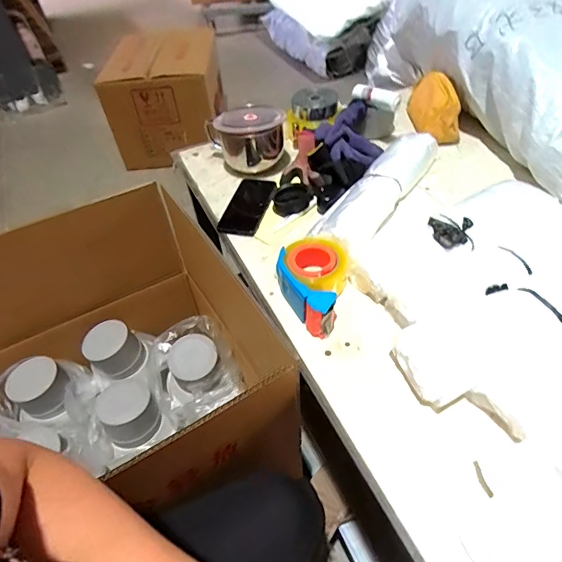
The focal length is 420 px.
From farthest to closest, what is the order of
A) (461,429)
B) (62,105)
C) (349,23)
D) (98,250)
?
(62,105) > (349,23) > (98,250) > (461,429)

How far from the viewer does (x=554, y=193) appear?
75.1 cm

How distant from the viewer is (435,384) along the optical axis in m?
0.510

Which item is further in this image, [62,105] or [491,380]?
[62,105]

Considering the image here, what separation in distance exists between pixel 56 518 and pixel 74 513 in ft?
0.043

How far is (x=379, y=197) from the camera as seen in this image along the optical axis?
751mm

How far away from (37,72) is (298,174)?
2.186 m

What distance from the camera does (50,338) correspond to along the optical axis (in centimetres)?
90.3

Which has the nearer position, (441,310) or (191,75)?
(441,310)

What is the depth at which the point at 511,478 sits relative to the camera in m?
0.452

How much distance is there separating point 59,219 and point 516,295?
29.61 inches

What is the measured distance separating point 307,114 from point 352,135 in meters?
0.128

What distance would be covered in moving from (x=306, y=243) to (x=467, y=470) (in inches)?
14.86

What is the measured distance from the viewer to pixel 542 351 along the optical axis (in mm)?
529

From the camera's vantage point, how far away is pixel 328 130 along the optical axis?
2.804ft

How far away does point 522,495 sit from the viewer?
17.31 inches

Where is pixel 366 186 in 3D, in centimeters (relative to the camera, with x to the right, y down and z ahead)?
(15.9, -17.5, 77.4)

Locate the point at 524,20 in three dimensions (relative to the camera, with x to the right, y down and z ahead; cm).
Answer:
(46.8, -50.1, 80.3)

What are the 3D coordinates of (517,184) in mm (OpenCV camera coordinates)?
(440, -179, 776)

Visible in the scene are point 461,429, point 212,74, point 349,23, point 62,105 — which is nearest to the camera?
point 461,429

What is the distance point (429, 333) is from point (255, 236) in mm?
355

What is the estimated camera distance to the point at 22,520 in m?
0.297

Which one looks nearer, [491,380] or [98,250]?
[491,380]
